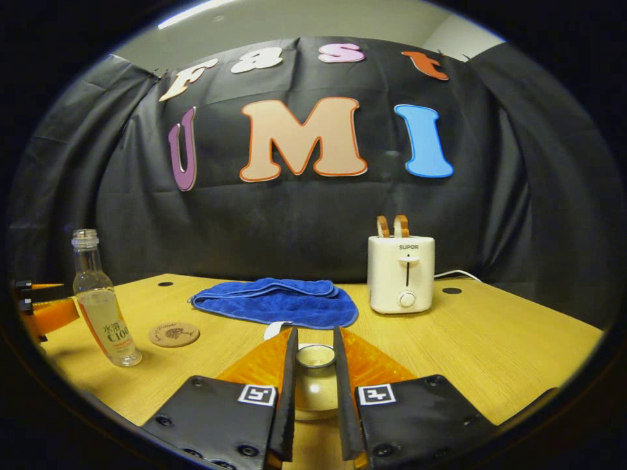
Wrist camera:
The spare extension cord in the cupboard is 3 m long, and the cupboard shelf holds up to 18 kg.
How much extra distance from the camera does the folded blue towel at pixel <275, 301> have compared with the round cork coaster at pixel <174, 334>? -> Roughly 7.4 inches farther from the camera.
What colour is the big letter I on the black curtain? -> Bright blue
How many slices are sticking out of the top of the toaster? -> There are two slices sticking out of the toaster.
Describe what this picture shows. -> A gripper reaches over a wooden table holding a bottle, a round coaster, a folded towel and a toaster, with large letters on a dark curtain behind.
what is the distance from camera to the spot at pixel <316, 356> minus the distance to the surface at <318, 391> -> The spot at pixel <316, 356> sits 0.9 inches further back.
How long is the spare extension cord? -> The spare extension cord is 3 m long.
